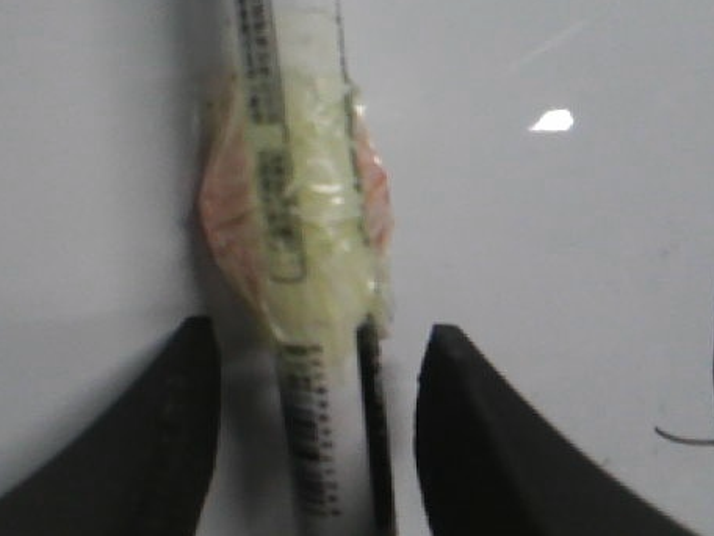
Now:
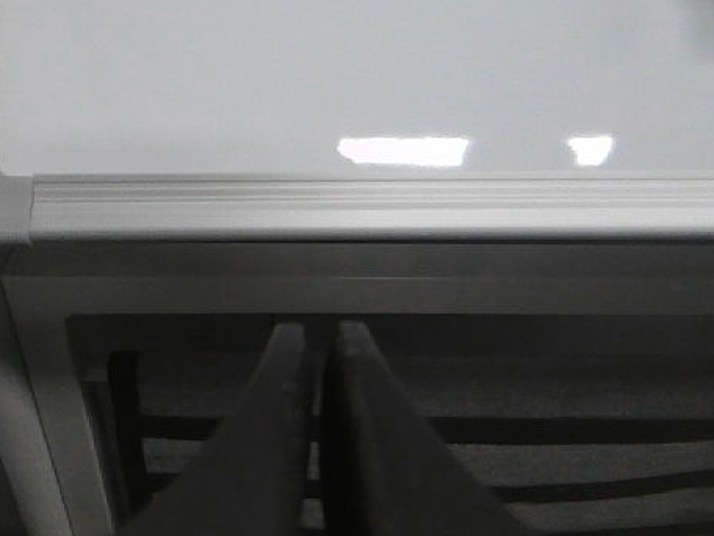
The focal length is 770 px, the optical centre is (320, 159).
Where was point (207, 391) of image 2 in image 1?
out of view
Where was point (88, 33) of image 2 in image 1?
out of view
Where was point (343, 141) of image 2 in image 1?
out of view
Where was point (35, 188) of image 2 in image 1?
out of view
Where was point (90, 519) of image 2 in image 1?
out of view
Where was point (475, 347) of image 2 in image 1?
out of view
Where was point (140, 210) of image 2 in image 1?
out of view
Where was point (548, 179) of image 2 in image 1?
out of view
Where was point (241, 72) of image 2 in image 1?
out of view
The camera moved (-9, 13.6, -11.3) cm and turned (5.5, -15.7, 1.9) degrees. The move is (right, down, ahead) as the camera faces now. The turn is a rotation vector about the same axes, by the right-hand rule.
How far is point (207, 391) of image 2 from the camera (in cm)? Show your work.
Same point in image 1: out of view, so can't triangulate
Depth by eye ≈ 34.0 cm
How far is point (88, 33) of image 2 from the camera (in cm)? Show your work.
Same point in image 1: out of view, so can't triangulate
Depth by eye ≈ 24.0 cm
